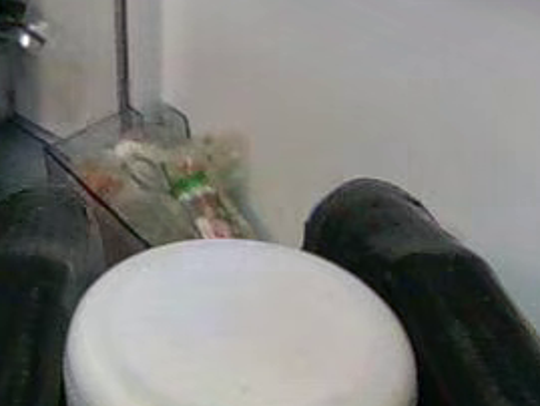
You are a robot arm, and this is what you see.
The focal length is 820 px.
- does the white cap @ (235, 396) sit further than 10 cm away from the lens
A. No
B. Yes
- A. No
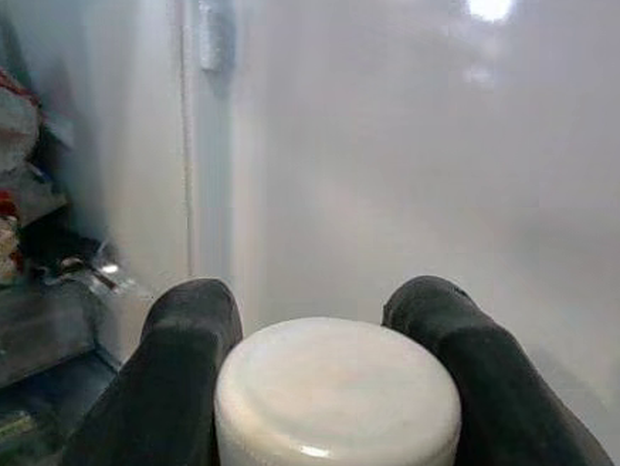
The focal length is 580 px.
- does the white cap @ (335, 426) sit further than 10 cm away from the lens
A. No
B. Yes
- A. No
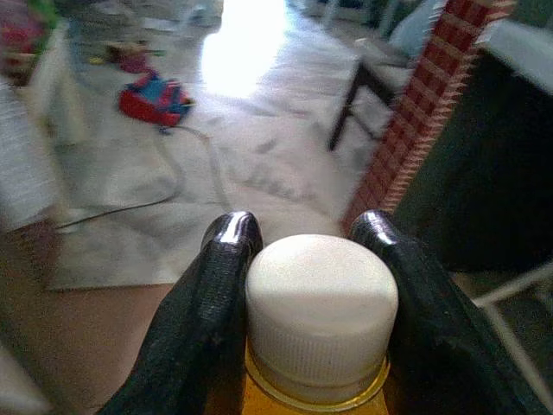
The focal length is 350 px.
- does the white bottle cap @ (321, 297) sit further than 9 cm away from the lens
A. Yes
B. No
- B. No
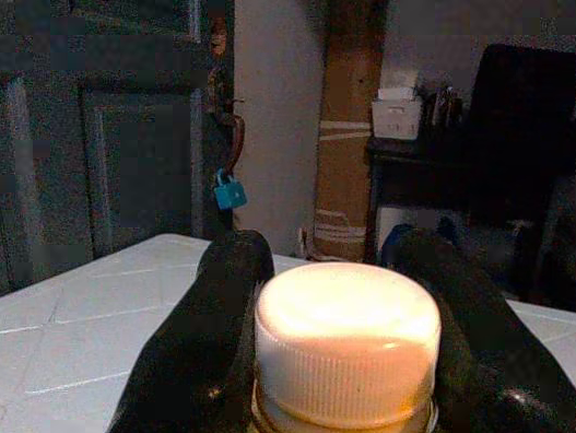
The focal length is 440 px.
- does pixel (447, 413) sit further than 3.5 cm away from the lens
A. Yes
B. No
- A. Yes
